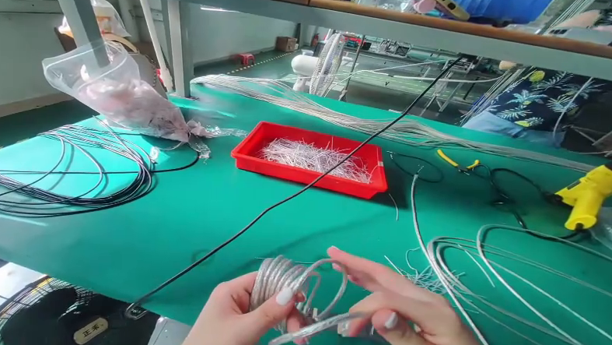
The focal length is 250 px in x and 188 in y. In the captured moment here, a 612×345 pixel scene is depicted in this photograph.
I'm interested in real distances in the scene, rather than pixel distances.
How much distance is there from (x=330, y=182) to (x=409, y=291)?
37.7cm

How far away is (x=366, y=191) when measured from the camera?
0.584 m

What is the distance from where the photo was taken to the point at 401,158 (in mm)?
841

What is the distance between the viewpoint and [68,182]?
0.437 meters

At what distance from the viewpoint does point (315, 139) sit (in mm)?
729

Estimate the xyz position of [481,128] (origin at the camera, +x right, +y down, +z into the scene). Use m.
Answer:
(0.832, -0.283, 1.288)

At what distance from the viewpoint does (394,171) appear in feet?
2.496

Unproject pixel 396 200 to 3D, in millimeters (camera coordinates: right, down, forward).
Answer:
(221, 91, 652)

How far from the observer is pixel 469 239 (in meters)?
0.586

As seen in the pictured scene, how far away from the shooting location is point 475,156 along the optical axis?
38.27 inches

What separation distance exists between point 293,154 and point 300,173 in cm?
10.0

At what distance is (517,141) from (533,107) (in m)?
0.188

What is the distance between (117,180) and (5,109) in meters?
2.420

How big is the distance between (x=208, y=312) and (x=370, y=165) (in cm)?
62.5

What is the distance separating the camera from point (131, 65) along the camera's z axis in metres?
0.532

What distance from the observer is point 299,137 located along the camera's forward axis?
2.380 ft

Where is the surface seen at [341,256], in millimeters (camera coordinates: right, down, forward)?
(32, 101, 238)

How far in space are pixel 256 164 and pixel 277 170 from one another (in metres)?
0.056
